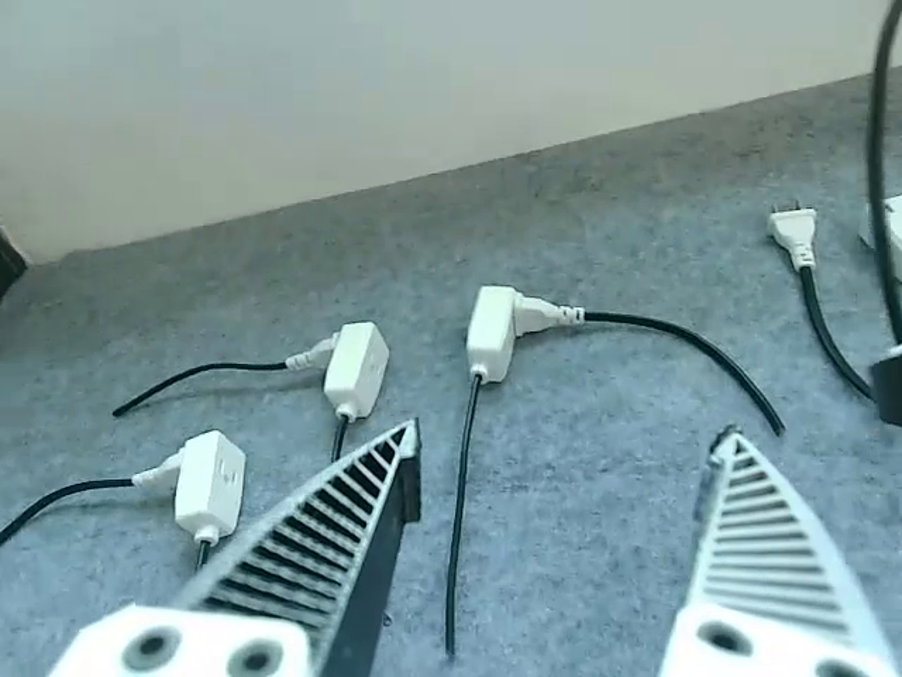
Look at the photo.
**Question:** What's the distance from my viewpoint to the plug at 358,363?
A) 20.9 centimetres B) 7.8 centimetres C) 34.1 centimetres D) 12.7 centimetres
**Answer:** C) 34.1 centimetres

**Question:** width of the plug at 358,363?
A) 4.5 centimetres B) 3.1 centimetres C) 9.2 centimetres D) 6.4 centimetres
**Answer:** B) 3.1 centimetres

**Question:** Whats the length of the plug at 358,363
A) 5.5 centimetres B) 12.5 centimetres C) 3.6 centimetres D) 8.3 centimetres
**Answer:** A) 5.5 centimetres

